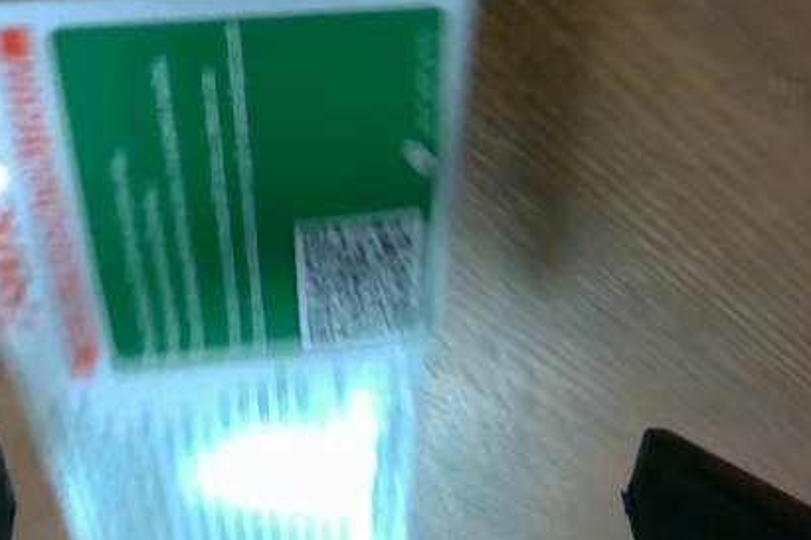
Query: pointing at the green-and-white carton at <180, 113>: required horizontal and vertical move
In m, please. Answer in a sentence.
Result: The sideways and vertical offset from the gripper's axis to the green-and-white carton at <180, 113> is 0.011m to the left and 0.058m up.
